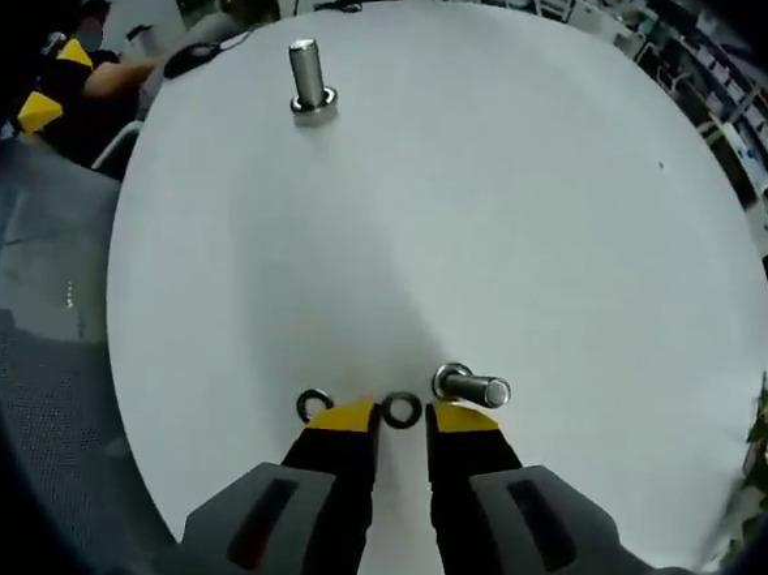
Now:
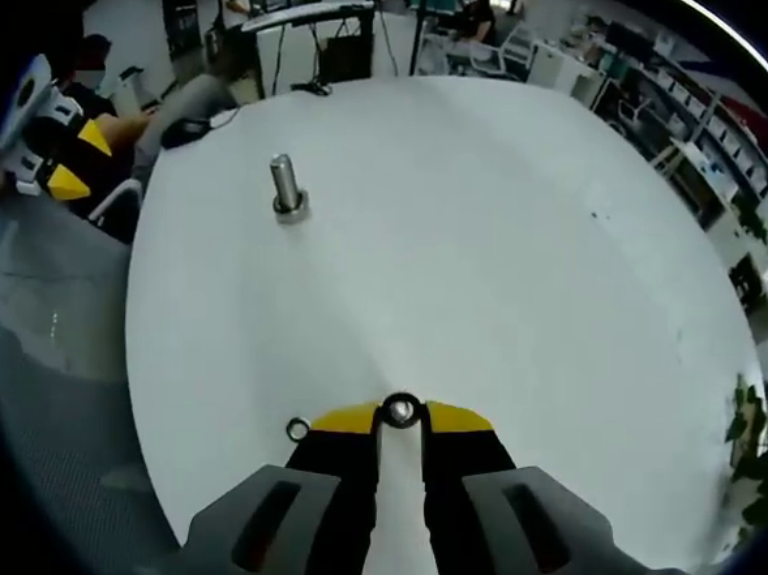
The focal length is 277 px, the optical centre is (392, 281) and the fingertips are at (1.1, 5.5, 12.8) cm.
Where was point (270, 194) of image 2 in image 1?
[288, 98]
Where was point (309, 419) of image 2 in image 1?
[327, 393]
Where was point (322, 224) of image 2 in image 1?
[351, 128]
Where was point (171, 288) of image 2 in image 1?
[160, 218]
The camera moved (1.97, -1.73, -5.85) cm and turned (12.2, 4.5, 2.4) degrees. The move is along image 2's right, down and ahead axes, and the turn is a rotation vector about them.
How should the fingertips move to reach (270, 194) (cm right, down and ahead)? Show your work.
Match in image 1: (288, 98)
Lens distortion: too large to triangulate
Estimated depth ≈ 27.1 cm
Right of the camera ≈ -13.3 cm
Down from the camera ≈ -9.4 cm
From the fingertips = (right, down, depth) - fingertips = (-13.3, -9.4, 27.1) - (1.1, 5.5, 12.8) = (-14.4, -14.9, 14.3) cm
Would closing now pinch that exact spot? no
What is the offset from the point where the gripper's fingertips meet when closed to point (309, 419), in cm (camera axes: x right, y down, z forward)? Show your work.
Match in image 1: (327, 393)
Lens distortion: too large to triangulate
Estimated depth ≈ 16.8 cm
Right of the camera ≈ -5.7 cm
Down from the camera ≈ 9.6 cm
From the fingertips = (right, down, depth) - fingertips = (-5.7, 9.6, 16.8) - (1.1, 5.5, 12.8) = (-6.8, 4.1, 4.0) cm
Would closing now pinch that exact spot? no
